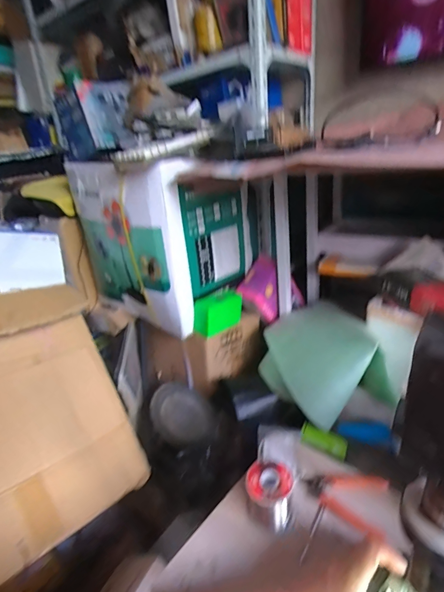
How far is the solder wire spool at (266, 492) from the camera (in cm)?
46.4
